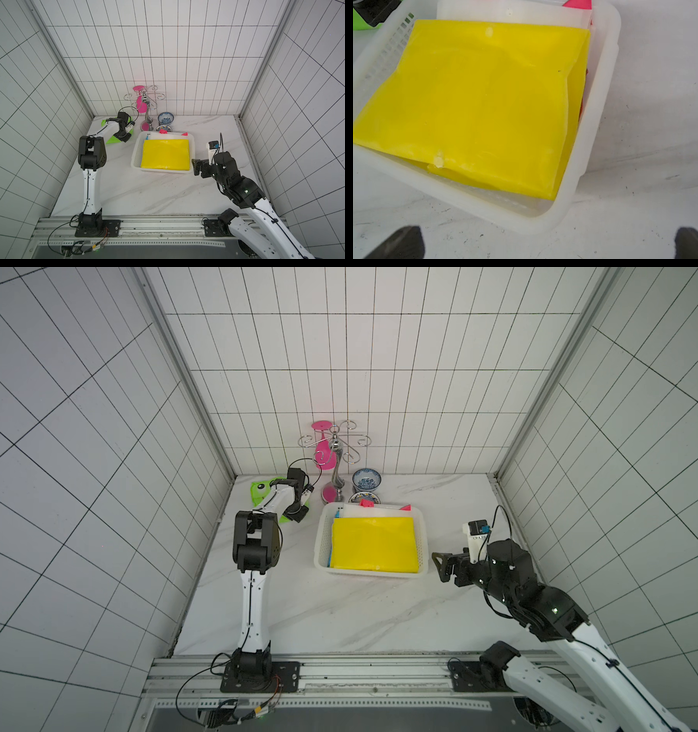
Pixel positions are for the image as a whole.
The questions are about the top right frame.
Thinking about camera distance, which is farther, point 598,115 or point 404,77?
point 404,77

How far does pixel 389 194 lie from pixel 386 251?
0.368m

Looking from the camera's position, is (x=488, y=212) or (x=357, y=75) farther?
(x=357, y=75)

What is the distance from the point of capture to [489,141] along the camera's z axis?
294 millimetres

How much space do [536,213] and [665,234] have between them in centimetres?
15.7

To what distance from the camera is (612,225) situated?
0.318 m

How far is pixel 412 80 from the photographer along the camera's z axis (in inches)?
13.88

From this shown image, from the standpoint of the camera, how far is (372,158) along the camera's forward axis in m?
0.323

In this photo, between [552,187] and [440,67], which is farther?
[440,67]

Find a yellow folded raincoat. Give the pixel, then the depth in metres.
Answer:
[473,103], 0.315 metres

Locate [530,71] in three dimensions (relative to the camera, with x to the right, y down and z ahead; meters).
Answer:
(0.007, -0.066, 0.310)

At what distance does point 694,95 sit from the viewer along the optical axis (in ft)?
1.120

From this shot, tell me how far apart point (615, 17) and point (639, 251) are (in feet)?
0.832

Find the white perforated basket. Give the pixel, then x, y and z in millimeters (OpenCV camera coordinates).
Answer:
(604, 83), at (86, -47, 279)

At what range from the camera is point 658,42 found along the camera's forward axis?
38.5cm

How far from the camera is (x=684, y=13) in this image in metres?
0.392

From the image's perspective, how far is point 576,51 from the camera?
0.295 m

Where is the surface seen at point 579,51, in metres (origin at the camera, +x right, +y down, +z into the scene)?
(0.063, -0.085, 0.295)

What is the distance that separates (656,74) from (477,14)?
10.77 inches
